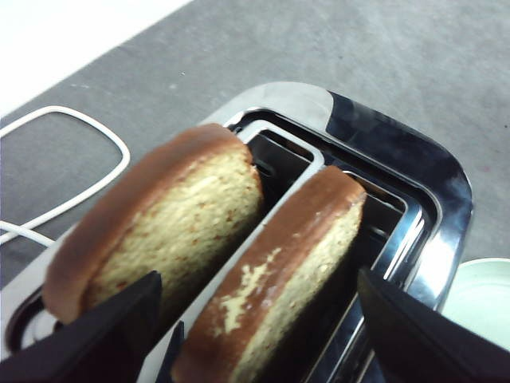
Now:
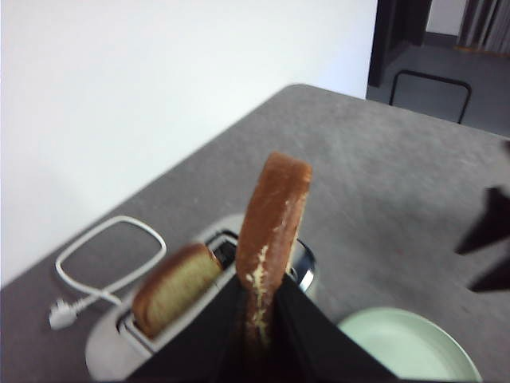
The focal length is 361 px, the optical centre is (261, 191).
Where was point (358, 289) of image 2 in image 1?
hidden
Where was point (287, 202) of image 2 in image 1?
moved
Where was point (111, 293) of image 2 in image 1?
[38, 228]
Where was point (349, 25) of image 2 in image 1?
out of view
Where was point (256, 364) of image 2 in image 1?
moved
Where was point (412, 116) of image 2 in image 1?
out of view
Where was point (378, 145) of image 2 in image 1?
[432, 22]
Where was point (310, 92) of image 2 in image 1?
out of view
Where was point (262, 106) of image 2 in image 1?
out of view
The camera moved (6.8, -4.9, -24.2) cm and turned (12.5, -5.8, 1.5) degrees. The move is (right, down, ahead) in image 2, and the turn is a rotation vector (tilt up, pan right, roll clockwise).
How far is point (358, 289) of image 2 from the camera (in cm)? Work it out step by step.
Same point in image 1: hidden, so can't triangulate
Depth by eye ≈ 59.9 cm
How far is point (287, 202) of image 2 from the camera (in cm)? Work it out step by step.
Same point in image 1: it moved, so can't triangulate
Depth by eye ≈ 10.4 cm
